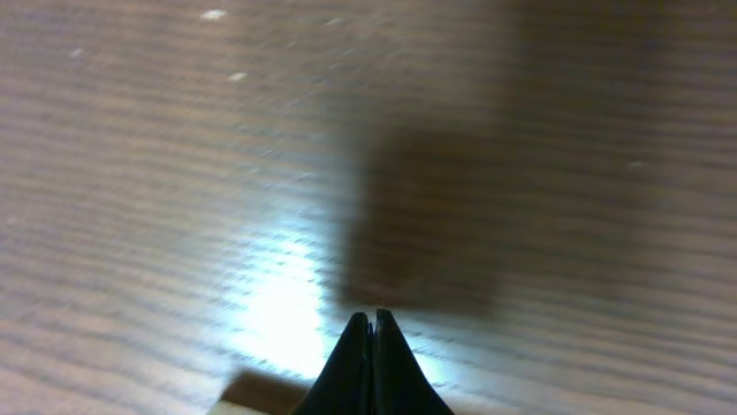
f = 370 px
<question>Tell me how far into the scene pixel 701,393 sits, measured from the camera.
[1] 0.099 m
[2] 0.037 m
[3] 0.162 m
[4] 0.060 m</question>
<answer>[1] 0.099 m</answer>
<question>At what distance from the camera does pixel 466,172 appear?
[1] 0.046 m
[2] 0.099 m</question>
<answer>[2] 0.099 m</answer>
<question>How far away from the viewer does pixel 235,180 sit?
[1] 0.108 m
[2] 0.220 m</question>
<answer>[1] 0.108 m</answer>
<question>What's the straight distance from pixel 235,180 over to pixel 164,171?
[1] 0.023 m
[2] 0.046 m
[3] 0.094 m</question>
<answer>[1] 0.023 m</answer>
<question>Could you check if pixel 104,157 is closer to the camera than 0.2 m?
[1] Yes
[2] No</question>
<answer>[1] Yes</answer>
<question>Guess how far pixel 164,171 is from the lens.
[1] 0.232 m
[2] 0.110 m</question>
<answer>[2] 0.110 m</answer>
